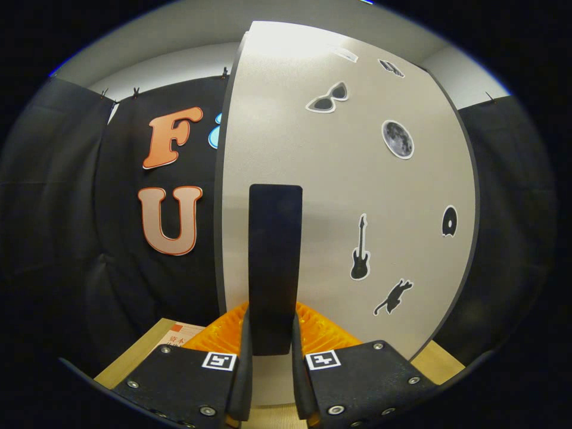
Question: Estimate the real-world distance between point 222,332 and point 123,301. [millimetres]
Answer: It comes to 979mm.

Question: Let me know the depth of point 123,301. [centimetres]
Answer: It's about 59.9cm away.

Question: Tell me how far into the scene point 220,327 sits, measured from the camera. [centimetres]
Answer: Roughly 9.8cm.

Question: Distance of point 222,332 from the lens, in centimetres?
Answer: Around 9.2cm.

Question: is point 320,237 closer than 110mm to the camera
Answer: No.

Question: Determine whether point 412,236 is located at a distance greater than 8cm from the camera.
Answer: Yes.

